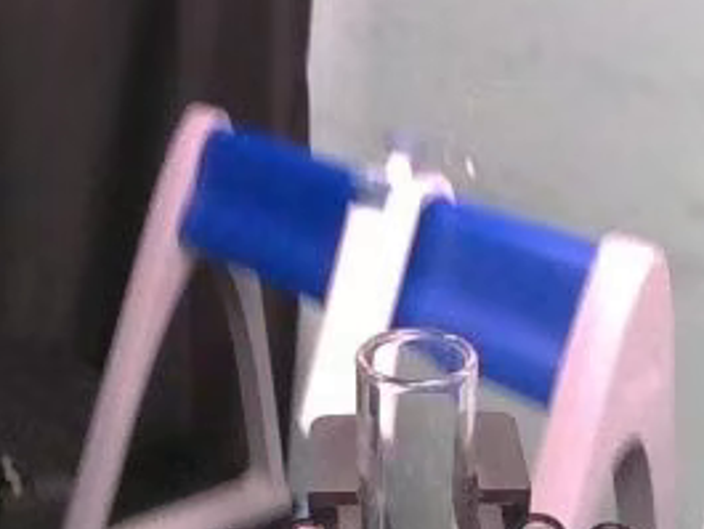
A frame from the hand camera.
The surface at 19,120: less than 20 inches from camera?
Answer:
No.
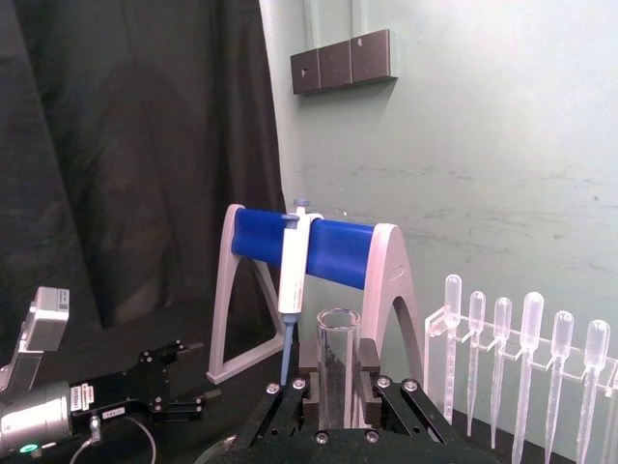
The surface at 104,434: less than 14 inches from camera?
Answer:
No.
